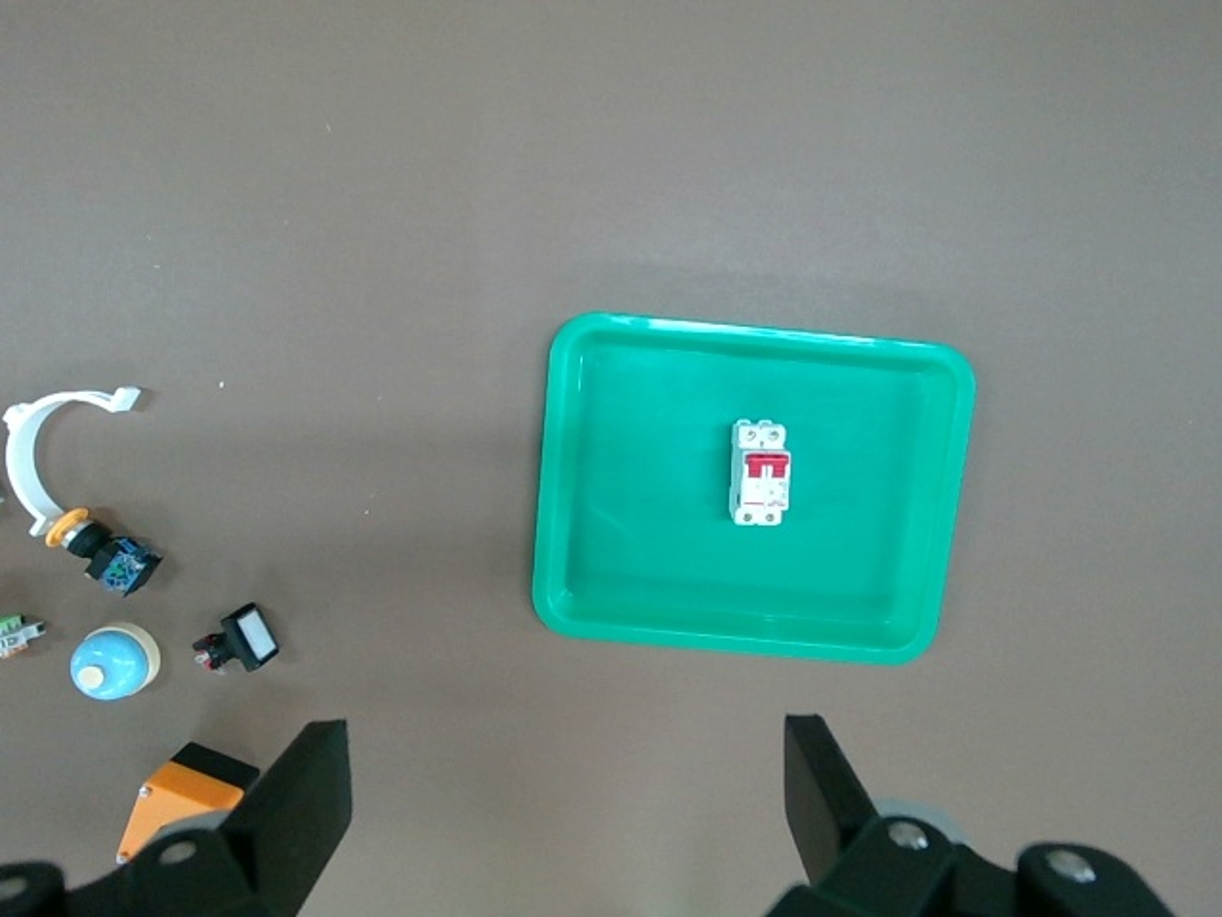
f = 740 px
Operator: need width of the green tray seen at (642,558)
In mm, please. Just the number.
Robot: 329
